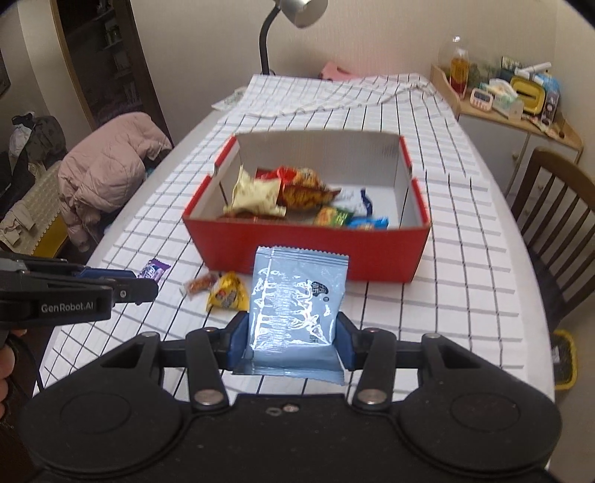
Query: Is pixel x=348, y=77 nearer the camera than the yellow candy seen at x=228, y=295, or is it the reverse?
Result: The yellow candy seen at x=228, y=295
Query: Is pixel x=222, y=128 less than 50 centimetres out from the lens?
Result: No
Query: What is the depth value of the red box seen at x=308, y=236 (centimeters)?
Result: 29.1 centimetres
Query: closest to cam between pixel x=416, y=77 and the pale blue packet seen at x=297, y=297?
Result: The pale blue packet seen at x=297, y=297
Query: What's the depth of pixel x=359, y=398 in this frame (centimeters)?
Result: 5.6 centimetres
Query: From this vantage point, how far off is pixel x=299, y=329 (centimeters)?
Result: 13.3 centimetres
